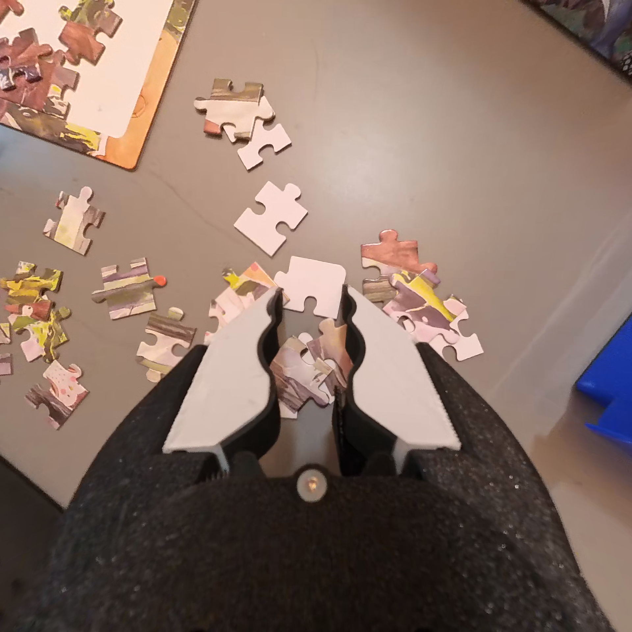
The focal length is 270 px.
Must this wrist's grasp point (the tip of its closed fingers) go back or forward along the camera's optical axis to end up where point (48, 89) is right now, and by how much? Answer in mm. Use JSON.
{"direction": "forward", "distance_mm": 23}

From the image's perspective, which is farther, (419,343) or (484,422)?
(419,343)

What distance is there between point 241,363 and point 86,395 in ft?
0.506

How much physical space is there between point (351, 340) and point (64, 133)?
0.231 metres

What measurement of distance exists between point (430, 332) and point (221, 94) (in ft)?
0.623

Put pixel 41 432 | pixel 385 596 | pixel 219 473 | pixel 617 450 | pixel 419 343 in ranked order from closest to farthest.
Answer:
pixel 385 596 → pixel 219 473 → pixel 419 343 → pixel 617 450 → pixel 41 432

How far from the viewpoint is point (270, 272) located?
6.29 inches

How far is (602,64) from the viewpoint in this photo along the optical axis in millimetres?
143

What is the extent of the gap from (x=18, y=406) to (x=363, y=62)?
1.007ft

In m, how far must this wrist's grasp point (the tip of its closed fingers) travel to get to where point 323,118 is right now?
0.103

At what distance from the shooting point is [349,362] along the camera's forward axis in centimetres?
15.3

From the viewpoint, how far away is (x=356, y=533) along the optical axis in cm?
4.5

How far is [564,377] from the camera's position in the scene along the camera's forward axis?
0.142 m

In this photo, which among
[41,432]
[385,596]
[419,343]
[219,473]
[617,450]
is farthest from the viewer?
[41,432]

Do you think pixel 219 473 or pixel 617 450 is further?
pixel 617 450

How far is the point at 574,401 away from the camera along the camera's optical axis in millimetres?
141

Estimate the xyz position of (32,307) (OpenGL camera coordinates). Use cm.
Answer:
(-18.5, 0.5, -17.3)

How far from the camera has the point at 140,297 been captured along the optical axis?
0.548 feet

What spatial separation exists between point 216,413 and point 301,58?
20.2 centimetres

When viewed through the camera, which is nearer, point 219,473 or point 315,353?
point 219,473

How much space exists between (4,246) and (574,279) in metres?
0.350

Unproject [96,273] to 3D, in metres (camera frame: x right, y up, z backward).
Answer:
(-0.142, 0.027, -0.171)

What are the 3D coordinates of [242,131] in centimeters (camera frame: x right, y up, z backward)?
(-4.4, 11.1, -15.9)

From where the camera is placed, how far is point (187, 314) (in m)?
0.164

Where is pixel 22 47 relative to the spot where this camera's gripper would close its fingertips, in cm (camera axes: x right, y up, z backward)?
(-19.6, 16.4, -2.5)

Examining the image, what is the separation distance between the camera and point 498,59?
0.487 ft

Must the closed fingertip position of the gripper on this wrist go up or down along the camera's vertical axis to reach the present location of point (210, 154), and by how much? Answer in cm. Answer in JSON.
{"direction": "up", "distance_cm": 8.5}
